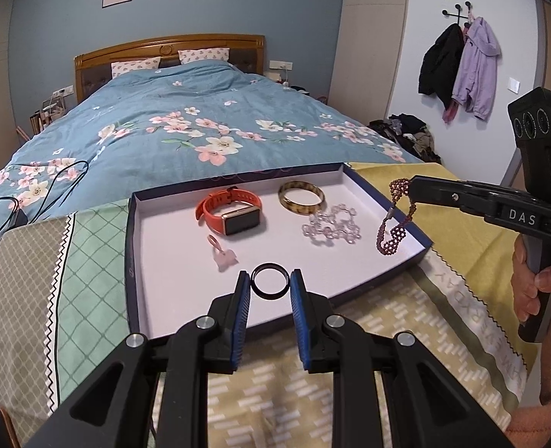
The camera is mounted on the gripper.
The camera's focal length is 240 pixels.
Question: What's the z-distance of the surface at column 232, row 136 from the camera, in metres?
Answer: The distance from the camera to the surface at column 232, row 136 is 0.613m.

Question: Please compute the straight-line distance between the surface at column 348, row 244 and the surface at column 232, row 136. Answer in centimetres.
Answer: The actual distance between the surface at column 348, row 244 and the surface at column 232, row 136 is close to 48.8cm.

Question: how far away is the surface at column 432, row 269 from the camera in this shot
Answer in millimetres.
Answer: The range from the camera to the surface at column 432, row 269 is 235mm.

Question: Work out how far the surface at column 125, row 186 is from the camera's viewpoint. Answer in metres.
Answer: From the viewpoint of this photo, the surface at column 125, row 186 is 0.385m away.

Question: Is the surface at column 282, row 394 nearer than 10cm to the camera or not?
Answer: Nope

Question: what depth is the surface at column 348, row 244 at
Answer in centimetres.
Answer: From where the picture was taken, the surface at column 348, row 244 is about 25.4cm away.

